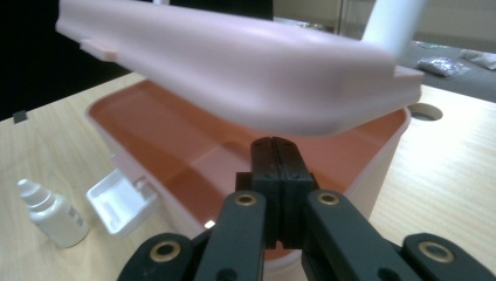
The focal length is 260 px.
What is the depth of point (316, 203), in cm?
6.8
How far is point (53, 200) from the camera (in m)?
0.232
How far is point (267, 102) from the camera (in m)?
0.073
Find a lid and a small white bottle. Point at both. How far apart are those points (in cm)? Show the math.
Lid: at (124, 203), depth: about 15.6 cm
Small white bottle: at (54, 214), depth: about 23.0 cm
Offset across the image: about 10.4 cm
Depth offset = 23.0 - 15.6 = 7.4 cm
Straight-line distance = sqrt(offset across the image^2 + depth offset^2) = sqrt(10.4^2 + 7.4^2) = 12.8 cm
